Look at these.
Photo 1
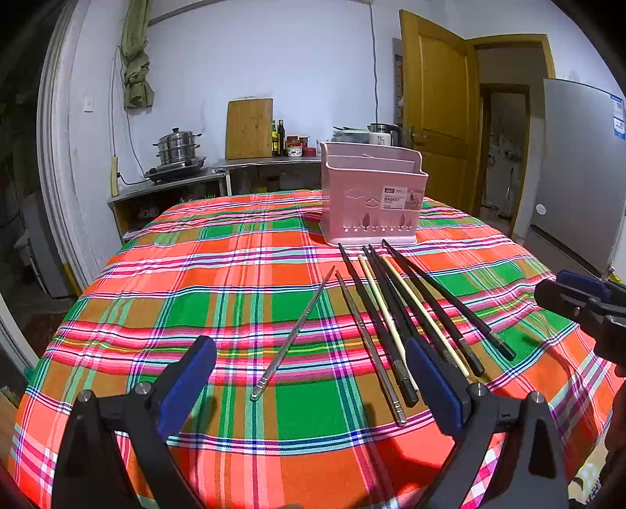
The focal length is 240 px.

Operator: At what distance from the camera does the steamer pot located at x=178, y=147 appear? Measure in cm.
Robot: 110.5
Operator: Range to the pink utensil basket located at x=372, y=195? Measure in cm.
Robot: 30.2
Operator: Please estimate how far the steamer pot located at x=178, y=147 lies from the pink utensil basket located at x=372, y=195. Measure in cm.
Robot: 130.6
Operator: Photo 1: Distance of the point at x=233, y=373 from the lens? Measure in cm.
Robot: 16.0
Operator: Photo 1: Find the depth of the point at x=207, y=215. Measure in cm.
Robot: 46.5
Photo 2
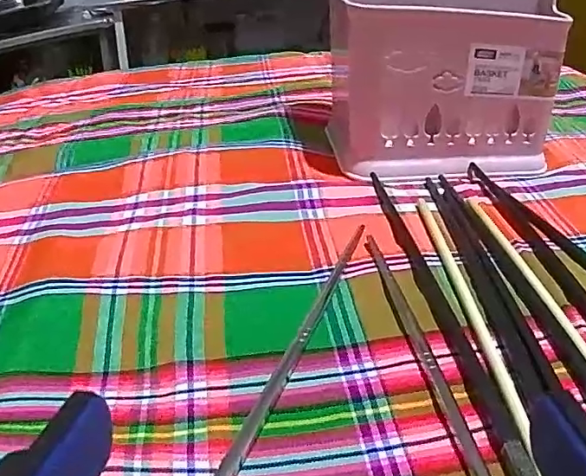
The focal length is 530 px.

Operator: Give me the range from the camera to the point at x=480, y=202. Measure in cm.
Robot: 29.7
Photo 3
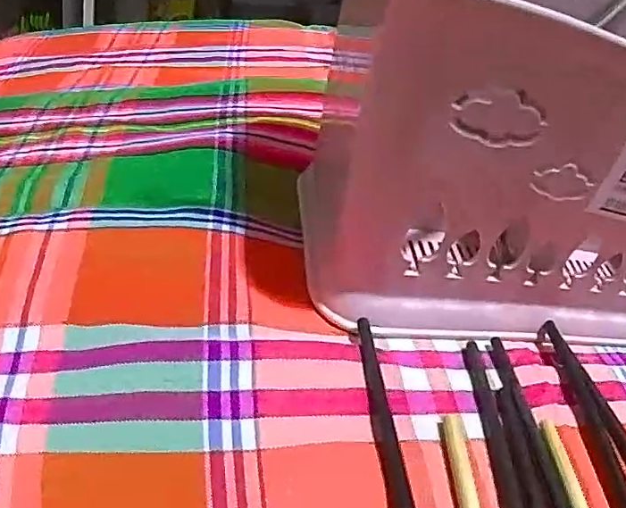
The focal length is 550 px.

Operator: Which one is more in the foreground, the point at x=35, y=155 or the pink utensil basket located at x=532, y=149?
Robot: pink utensil basket located at x=532, y=149
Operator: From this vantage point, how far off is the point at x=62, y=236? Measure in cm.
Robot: 18.1
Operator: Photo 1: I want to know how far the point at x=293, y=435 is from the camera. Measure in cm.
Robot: 12.1
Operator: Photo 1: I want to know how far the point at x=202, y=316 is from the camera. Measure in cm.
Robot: 21.2
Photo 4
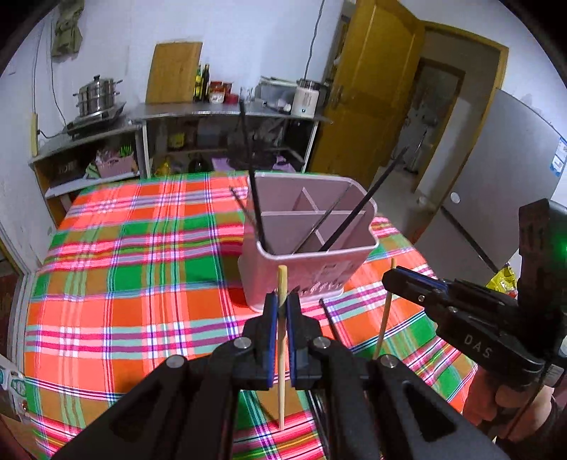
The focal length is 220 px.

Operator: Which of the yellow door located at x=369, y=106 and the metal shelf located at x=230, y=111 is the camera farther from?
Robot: yellow door
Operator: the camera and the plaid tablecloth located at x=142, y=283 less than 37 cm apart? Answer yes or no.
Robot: yes
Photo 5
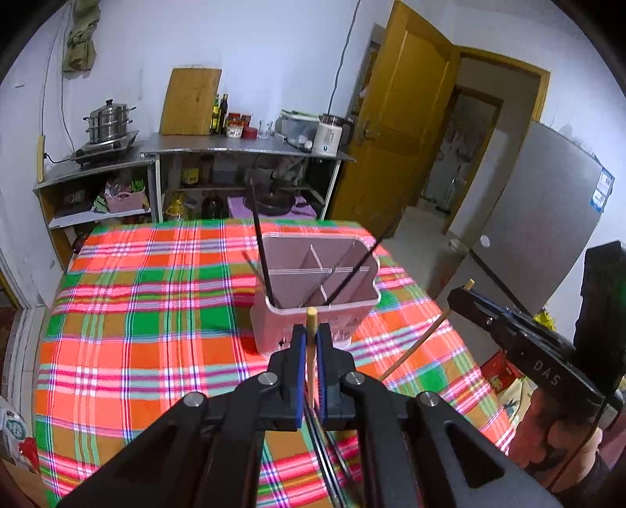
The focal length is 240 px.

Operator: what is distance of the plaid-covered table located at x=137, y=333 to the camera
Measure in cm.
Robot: 27.0
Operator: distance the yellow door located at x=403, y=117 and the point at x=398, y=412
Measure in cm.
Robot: 180.1
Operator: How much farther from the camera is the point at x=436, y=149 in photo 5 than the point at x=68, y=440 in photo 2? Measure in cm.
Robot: 265.1
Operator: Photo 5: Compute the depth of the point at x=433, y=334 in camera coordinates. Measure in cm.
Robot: 40.5
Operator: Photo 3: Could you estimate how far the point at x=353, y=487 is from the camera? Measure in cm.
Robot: 12.7
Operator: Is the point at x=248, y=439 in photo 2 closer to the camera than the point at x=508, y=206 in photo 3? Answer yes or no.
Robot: no
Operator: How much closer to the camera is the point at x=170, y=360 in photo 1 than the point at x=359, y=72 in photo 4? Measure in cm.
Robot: 91.5
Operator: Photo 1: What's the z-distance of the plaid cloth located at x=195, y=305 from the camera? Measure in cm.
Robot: 22.1
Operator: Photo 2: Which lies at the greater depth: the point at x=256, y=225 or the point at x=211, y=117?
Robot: point at x=211, y=117
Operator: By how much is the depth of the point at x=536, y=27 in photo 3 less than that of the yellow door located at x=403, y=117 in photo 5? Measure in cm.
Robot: 123.3
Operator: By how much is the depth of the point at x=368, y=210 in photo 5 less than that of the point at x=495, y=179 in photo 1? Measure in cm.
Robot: 84.3
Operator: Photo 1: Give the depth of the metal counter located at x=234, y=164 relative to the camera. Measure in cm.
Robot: 114.8
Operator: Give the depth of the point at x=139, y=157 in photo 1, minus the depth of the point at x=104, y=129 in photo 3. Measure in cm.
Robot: 102.3
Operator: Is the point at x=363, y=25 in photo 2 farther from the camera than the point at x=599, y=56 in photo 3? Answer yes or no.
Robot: yes
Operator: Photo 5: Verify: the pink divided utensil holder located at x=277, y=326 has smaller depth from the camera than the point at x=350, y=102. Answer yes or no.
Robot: yes
